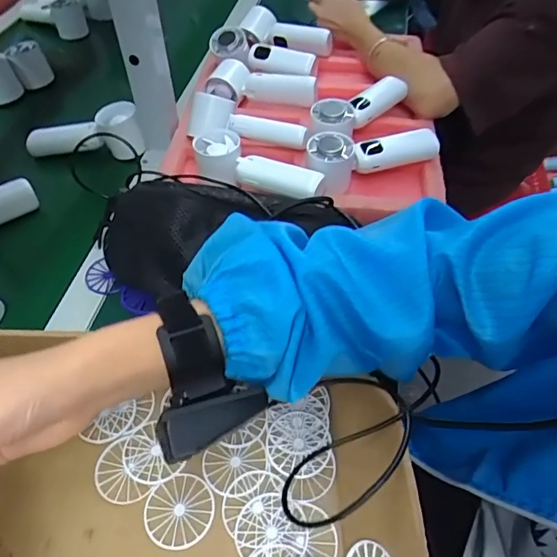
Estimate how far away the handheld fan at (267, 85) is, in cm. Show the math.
Opposite edges: (210, 75), (316, 98)
True size ≈ 15.1 cm
Apparent size = √((316 - 210)² + (98 - 75)²) = 108 px
Focal length ≈ 470 px
Distance from the camera = focal length × true size / apparent size = 470 × 15.1 / 108 = 65.7 cm
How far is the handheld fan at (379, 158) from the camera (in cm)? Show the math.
Opposite edges: (314, 170), (427, 128)
True size ≈ 14.2 cm
Apparent size = √((427 - 314)² + (170 - 128)²) = 121 px
Distance from the camera = focal length × true size / apparent size = 470 × 14.2 / 121 = 55.2 cm
